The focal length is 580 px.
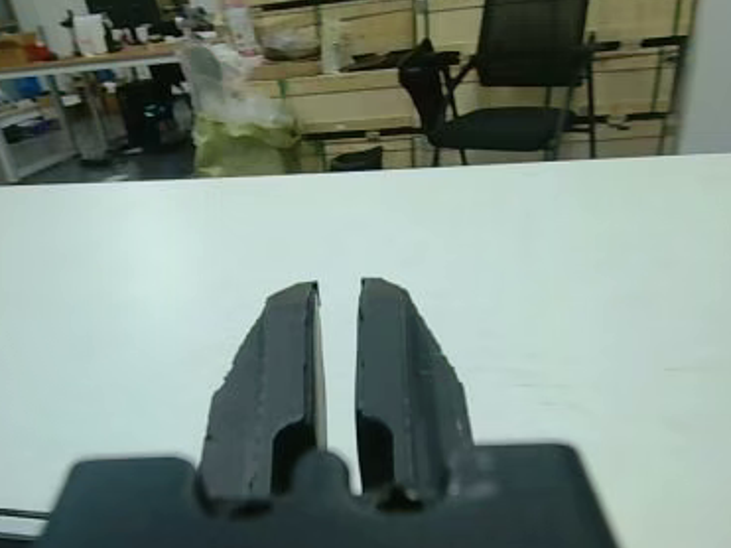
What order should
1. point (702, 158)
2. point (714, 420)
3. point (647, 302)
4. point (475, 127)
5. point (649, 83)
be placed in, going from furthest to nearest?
point (649, 83), point (475, 127), point (702, 158), point (647, 302), point (714, 420)

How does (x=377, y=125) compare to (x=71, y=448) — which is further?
(x=377, y=125)

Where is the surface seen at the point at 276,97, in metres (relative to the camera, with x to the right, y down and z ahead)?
(-0.404, -0.796, 2.706)

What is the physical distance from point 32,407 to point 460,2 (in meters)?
2.66

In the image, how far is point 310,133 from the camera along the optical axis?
2760 millimetres

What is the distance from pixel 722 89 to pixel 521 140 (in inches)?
36.63

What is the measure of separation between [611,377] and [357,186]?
1.255ft

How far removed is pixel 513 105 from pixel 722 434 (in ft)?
8.12

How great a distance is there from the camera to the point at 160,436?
28.3 cm

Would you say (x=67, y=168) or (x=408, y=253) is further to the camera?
(x=67, y=168)

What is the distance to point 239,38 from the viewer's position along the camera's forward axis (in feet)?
9.90

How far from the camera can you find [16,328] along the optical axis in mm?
404

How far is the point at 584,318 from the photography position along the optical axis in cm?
35.1

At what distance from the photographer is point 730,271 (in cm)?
38.9

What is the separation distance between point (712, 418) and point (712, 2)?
257.4 cm

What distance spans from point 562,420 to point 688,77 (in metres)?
2.63

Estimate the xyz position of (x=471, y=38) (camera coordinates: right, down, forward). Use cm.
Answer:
(45.6, -101.2, 264.0)

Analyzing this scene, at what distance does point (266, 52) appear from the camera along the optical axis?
2999 mm

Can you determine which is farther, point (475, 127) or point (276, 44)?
point (276, 44)

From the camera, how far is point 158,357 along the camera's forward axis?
35.3 centimetres

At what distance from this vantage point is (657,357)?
1.018ft

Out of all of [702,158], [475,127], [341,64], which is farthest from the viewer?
[341,64]

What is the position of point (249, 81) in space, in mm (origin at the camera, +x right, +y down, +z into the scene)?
(-526, -862, 2689)
